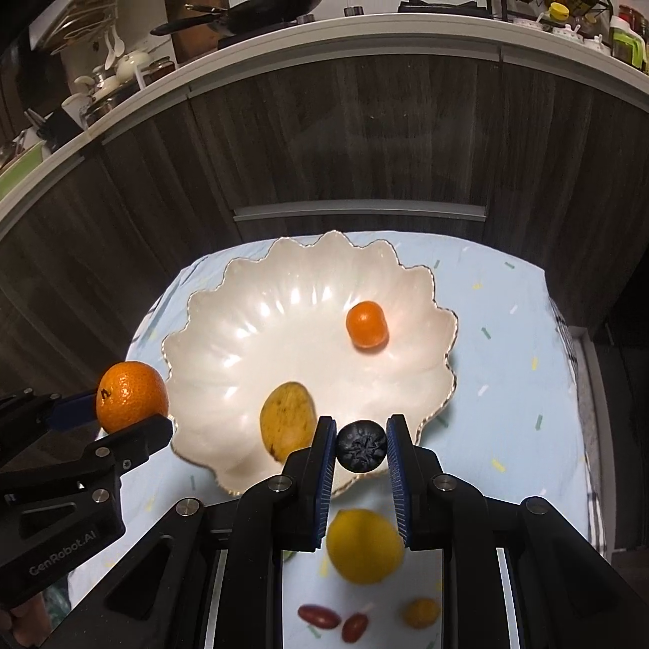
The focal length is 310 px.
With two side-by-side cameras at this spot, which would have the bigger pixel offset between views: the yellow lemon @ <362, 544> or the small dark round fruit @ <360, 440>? The small dark round fruit.
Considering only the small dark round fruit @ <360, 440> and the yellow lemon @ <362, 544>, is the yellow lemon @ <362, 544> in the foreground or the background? The background.
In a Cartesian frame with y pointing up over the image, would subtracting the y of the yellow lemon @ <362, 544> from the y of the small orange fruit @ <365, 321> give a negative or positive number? Positive.
